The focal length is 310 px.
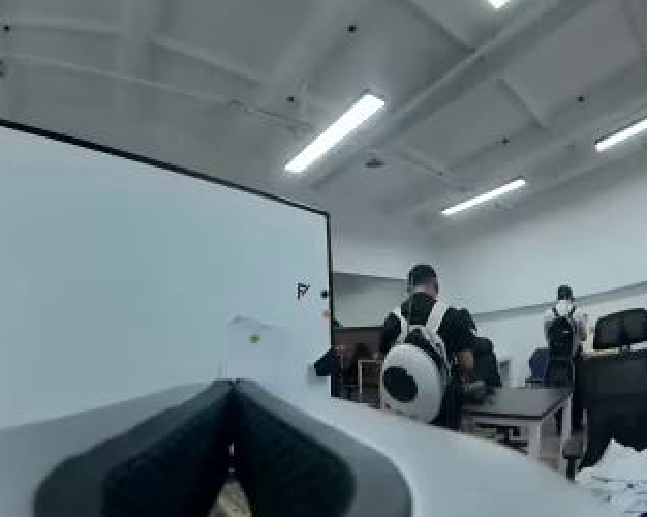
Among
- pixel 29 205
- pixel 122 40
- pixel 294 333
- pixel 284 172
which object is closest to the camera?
pixel 29 205

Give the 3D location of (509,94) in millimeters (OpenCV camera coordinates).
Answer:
(2338, -1867, 3425)

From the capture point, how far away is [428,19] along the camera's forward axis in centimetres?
250.6

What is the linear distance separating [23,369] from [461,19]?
12.189ft

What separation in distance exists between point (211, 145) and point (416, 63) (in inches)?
117.34

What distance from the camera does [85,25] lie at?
74.86 inches

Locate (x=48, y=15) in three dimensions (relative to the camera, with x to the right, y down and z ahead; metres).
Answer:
(-2.437, -2.326, 1.657)

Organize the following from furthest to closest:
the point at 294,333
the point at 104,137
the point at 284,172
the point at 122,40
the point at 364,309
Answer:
the point at 364,309 → the point at 284,172 → the point at 104,137 → the point at 122,40 → the point at 294,333

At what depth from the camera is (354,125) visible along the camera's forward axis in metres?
2.56

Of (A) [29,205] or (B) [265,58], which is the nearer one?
(A) [29,205]

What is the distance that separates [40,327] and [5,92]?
14.100 ft

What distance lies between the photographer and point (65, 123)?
2.94 metres

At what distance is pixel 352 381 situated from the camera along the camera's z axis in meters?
5.79

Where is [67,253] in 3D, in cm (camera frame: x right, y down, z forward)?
(-61.1, 0.0, 58.9)

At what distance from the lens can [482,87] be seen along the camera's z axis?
3343mm

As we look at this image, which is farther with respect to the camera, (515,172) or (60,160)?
(515,172)

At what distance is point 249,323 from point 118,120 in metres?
4.08

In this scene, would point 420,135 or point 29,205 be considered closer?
point 29,205

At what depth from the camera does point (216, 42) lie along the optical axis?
256.0 cm

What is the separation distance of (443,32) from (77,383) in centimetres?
370.1

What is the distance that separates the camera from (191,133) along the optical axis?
3905 millimetres

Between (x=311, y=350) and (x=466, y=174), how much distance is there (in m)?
5.02

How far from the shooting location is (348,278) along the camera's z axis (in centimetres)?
602.4
